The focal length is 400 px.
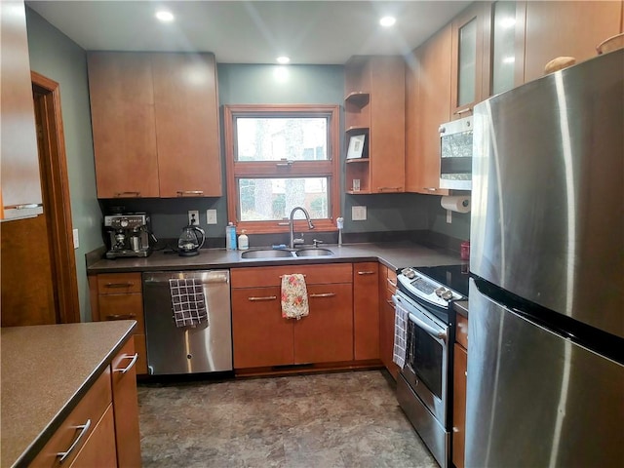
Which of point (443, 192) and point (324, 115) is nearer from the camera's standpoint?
point (443, 192)

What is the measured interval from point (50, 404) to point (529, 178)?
4.58 feet

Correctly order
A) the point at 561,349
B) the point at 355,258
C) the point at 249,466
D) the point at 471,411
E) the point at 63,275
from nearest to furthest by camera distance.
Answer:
the point at 561,349 → the point at 471,411 → the point at 249,466 → the point at 63,275 → the point at 355,258

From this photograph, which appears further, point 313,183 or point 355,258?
point 313,183

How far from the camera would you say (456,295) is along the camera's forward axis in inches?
74.2

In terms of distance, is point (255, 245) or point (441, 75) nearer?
point (441, 75)

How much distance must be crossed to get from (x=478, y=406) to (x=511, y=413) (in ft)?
0.68

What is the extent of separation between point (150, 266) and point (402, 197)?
84.3 inches

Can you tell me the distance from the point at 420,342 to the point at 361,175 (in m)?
1.64

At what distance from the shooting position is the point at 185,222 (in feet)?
11.0

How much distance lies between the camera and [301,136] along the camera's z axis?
346 centimetres

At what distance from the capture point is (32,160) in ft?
4.53

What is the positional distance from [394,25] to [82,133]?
2200 mm

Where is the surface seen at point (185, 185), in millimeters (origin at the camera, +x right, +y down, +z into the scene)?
(-967, -370, 3084)

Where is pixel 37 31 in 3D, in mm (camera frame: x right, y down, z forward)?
(-1531, -1128, 2246)

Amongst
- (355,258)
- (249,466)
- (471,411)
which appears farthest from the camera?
(355,258)

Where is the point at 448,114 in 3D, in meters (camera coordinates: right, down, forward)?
(0.83, -0.72, 2.44)

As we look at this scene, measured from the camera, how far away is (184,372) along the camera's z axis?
9.58ft

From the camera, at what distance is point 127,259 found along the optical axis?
300cm

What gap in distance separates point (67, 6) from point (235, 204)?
171cm

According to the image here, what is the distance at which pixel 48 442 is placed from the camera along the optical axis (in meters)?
0.99

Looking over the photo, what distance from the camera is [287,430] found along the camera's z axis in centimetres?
239

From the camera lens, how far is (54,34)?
244cm
